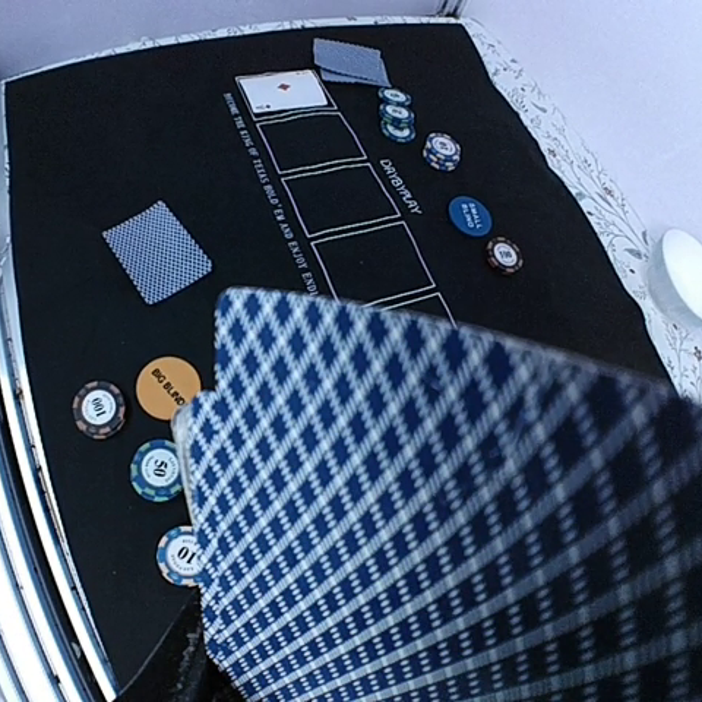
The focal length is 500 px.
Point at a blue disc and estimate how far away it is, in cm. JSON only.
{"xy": [470, 215], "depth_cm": 47.3}
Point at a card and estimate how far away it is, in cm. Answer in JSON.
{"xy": [294, 88], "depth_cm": 49.7}
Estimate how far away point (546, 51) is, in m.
0.574
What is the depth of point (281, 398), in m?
0.050
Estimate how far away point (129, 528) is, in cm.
31.6
